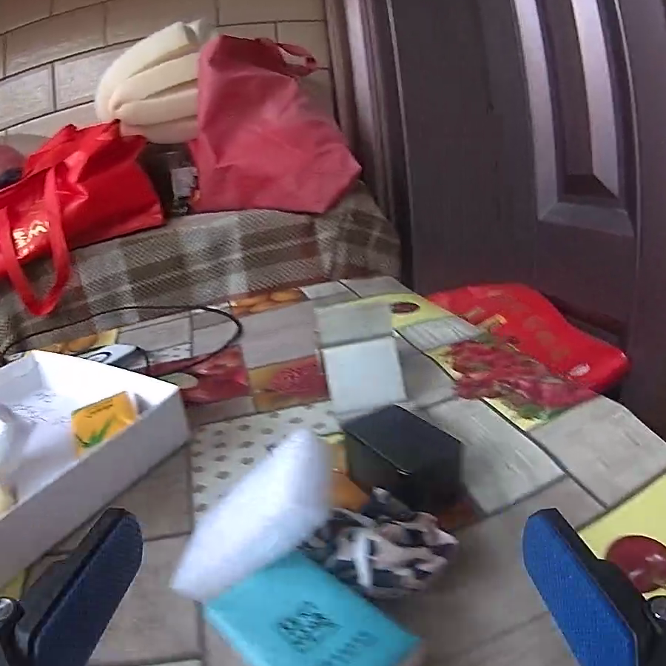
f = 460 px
Find the black box. Give the pixel, then the depth in cm.
=> [405, 455], 22.8 cm
Locate the patterned scrunchie and estimate the distance from the camera (cm).
=> [382, 551], 16.8 cm
